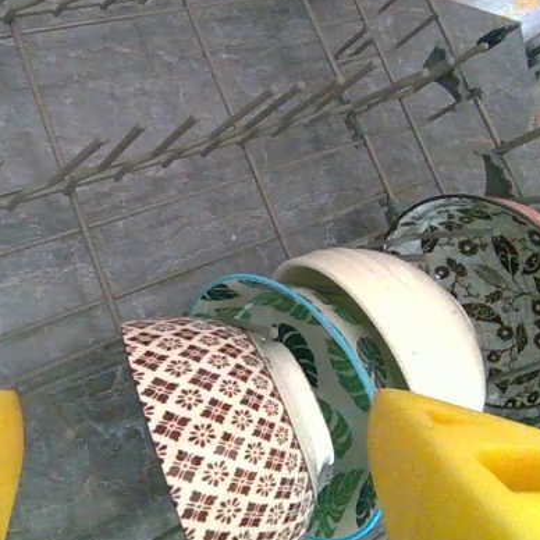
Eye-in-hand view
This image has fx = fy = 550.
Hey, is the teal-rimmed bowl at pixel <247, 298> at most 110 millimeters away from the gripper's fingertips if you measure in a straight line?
nope
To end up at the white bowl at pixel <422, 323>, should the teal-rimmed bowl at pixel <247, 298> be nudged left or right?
right
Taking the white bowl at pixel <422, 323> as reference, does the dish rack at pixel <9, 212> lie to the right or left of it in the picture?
left
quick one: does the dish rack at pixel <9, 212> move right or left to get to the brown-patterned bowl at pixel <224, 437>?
right
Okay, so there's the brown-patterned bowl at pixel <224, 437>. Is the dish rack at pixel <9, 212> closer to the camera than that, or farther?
farther
